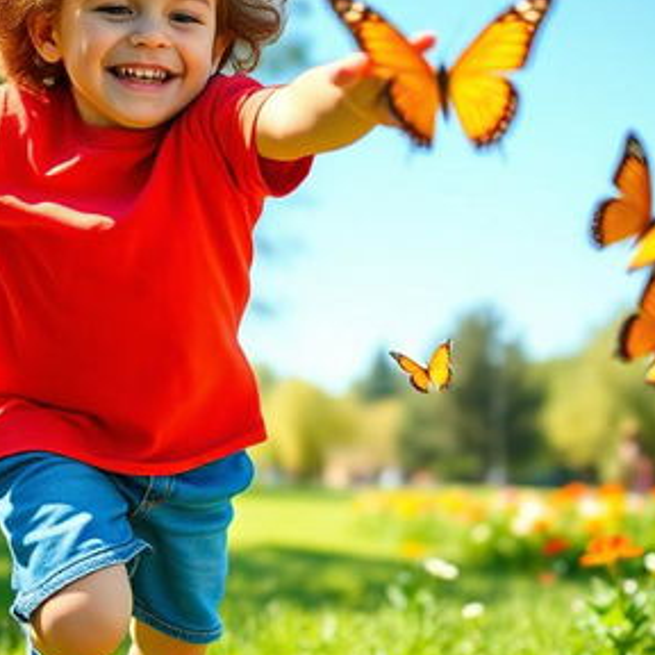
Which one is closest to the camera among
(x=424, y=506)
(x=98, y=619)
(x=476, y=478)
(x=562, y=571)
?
(x=98, y=619)

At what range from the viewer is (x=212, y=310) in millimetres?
2515

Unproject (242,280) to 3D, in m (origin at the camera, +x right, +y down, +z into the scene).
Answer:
(-0.21, -0.11, 2.65)

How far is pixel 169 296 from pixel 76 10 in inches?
27.4

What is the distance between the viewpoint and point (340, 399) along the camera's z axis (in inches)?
2014

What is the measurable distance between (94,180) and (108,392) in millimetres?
484

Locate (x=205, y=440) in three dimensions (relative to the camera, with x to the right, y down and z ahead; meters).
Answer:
(-0.29, 0.27, 2.57)

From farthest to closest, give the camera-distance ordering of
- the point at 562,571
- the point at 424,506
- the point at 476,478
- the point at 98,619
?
the point at 476,478, the point at 424,506, the point at 562,571, the point at 98,619

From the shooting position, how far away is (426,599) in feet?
13.9

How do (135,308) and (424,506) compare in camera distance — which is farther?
(424,506)

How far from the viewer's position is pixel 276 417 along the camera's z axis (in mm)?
50121

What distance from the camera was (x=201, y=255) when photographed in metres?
2.47

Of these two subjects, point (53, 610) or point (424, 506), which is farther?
point (424, 506)

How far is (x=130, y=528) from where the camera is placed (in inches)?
99.3

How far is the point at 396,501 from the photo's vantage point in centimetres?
1076

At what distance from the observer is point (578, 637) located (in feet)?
12.3

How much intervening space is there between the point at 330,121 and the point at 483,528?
703 cm

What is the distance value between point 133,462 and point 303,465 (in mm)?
48040

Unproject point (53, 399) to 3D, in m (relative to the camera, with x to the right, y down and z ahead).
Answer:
(-0.64, 0.17, 2.53)

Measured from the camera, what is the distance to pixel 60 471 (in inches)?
95.2

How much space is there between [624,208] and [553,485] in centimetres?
6650

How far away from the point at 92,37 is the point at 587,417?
167 ft
